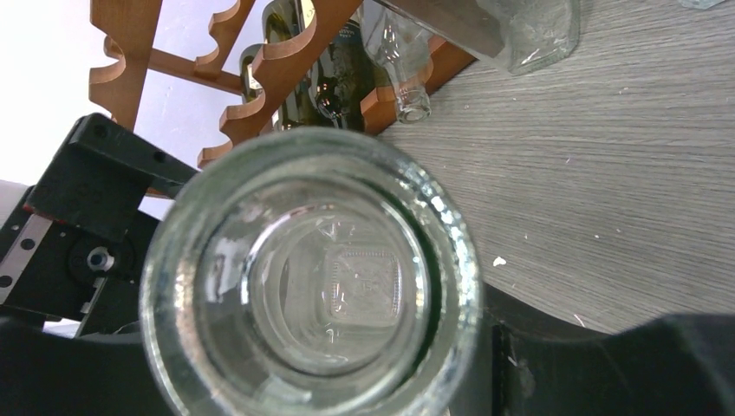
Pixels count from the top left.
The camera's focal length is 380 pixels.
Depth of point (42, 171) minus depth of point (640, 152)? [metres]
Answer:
0.437m
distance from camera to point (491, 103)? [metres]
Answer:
0.292m
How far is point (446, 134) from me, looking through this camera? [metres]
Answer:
0.328m
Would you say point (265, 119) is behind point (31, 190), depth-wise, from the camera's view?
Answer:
Yes
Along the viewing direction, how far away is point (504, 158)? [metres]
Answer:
0.276m
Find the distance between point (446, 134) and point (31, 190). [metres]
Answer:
0.286m
